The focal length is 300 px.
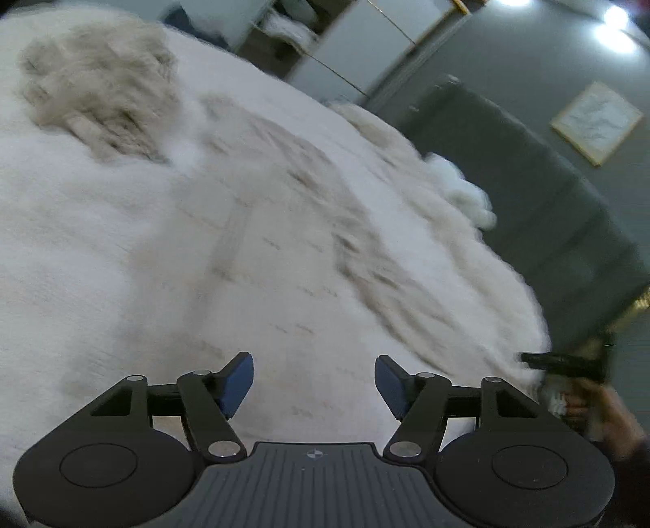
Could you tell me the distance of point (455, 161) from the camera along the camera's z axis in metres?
1.268

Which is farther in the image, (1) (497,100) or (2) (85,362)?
(1) (497,100)

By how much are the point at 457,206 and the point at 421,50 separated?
1340 millimetres

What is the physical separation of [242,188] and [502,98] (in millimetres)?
1569

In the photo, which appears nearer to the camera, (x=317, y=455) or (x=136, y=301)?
(x=317, y=455)

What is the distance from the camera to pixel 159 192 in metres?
0.284

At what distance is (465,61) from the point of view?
1288 mm

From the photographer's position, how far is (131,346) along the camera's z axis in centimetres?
17.5

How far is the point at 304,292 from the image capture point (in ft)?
1.105

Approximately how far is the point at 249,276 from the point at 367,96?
1.998 meters

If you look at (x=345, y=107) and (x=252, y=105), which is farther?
(x=345, y=107)

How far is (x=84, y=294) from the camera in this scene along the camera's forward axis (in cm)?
16.9

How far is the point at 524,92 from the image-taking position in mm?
1036

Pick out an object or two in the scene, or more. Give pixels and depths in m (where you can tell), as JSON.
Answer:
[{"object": "dark grey headboard", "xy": [528, 182], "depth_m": 1.001}, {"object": "white bed", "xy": [61, 243], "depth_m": 0.172}, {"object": "pale cream garment", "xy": [284, 227]}]

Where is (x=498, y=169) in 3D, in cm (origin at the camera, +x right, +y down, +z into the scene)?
(82.6, -51.6, 111.0)

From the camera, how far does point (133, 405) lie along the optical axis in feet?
0.223

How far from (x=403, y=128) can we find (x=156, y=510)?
181.7 centimetres

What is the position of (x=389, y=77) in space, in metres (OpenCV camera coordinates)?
(0.503, -1.415, 1.663)
